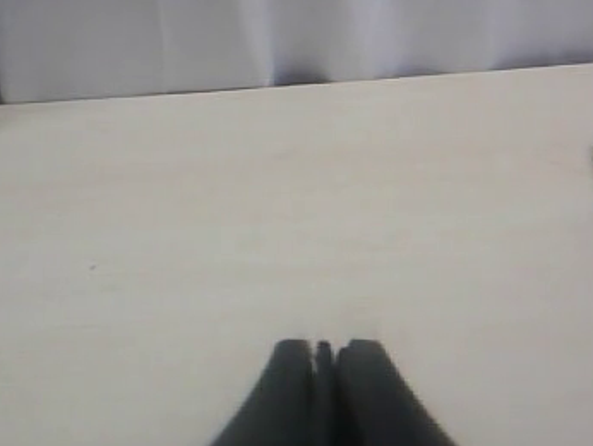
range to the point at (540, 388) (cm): 37.6
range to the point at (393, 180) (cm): 54.5
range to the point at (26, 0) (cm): 65.3
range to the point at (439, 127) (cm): 60.4
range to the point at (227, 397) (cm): 39.1
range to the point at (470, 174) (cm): 54.5
